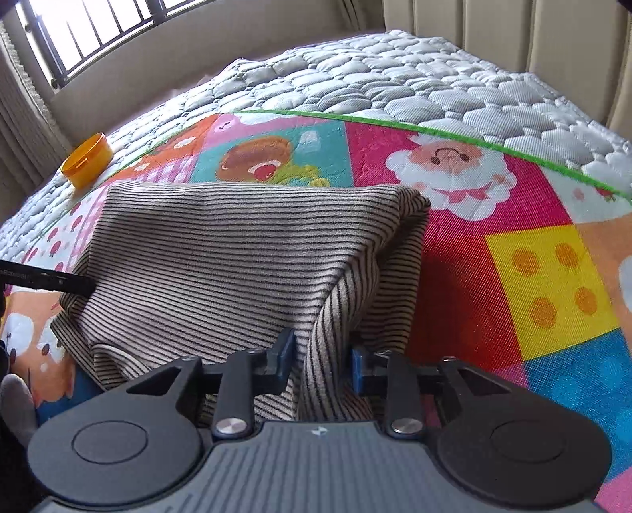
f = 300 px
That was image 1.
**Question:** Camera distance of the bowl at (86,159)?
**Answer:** roughly 42.0 cm

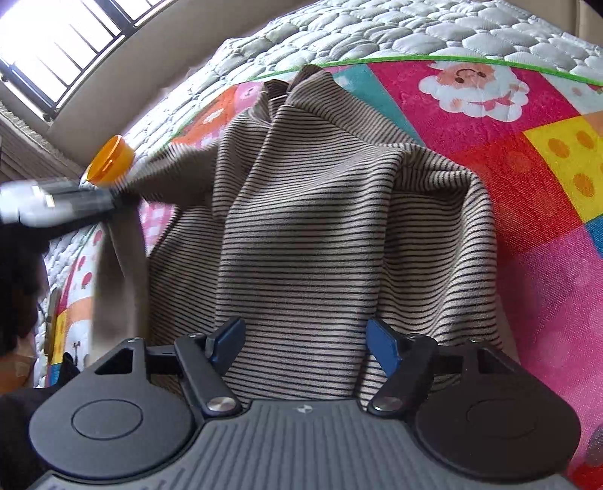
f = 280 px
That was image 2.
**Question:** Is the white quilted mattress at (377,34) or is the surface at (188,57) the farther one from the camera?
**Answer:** the surface at (188,57)

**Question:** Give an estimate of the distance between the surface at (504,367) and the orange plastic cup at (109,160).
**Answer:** roughly 61.3 cm

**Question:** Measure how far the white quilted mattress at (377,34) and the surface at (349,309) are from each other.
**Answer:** roughly 41.3 cm

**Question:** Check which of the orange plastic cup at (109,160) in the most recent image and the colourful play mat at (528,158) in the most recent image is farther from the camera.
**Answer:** the orange plastic cup

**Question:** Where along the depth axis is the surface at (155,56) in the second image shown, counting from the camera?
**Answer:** roughly 104.2 cm

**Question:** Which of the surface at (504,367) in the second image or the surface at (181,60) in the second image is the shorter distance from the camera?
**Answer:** the surface at (504,367) in the second image

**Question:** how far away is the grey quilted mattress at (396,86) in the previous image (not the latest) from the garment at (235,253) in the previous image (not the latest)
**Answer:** roughly 37.2 cm

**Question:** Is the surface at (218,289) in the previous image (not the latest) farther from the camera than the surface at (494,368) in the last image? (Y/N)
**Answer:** Y

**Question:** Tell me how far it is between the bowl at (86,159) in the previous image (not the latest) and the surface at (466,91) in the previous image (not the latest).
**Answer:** roughly 65.9 cm

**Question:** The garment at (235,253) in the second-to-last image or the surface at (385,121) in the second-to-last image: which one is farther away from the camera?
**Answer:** the surface at (385,121) in the second-to-last image

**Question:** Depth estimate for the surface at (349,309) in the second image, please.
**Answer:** roughly 15.6 cm

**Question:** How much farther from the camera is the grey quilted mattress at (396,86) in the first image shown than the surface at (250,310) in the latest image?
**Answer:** 20.1 cm

